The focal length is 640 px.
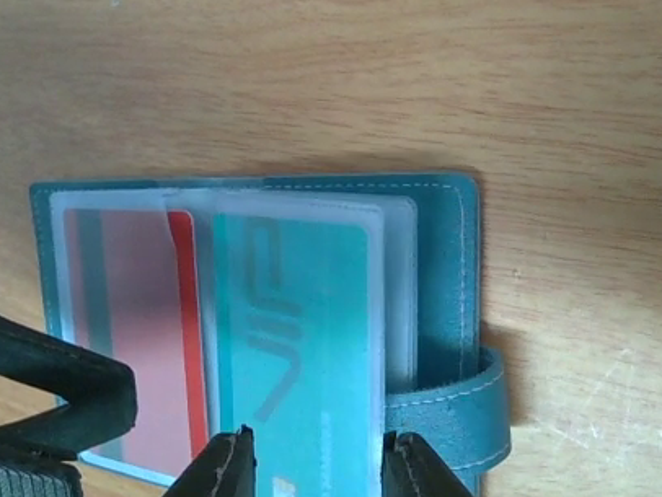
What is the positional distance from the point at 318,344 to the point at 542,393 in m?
0.054

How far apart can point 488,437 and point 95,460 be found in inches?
5.66

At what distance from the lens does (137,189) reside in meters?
0.196

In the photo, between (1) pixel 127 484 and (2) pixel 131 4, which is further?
(1) pixel 127 484

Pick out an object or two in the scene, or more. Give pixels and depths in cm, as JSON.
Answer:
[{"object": "red card", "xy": [141, 326], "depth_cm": 19.8}, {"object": "holder", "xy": [449, 263], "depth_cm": 15.1}, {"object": "teal card", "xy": [294, 360], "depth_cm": 16.3}]

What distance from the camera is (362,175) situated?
163 mm

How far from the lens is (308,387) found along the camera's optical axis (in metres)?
0.161

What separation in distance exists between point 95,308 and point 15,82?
0.090m

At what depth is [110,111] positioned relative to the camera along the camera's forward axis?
0.673 feet

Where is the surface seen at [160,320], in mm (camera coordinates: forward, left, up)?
(193, 52, -22)

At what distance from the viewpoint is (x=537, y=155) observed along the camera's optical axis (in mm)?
142

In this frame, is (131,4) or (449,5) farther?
(131,4)

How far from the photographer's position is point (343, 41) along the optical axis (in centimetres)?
16.1

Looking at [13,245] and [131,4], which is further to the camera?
[13,245]

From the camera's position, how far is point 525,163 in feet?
0.472

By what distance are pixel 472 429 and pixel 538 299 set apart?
3.3 centimetres

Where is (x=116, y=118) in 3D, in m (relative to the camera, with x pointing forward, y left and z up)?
(0.204, 0.069, 0.042)

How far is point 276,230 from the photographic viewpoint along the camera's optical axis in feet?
0.536
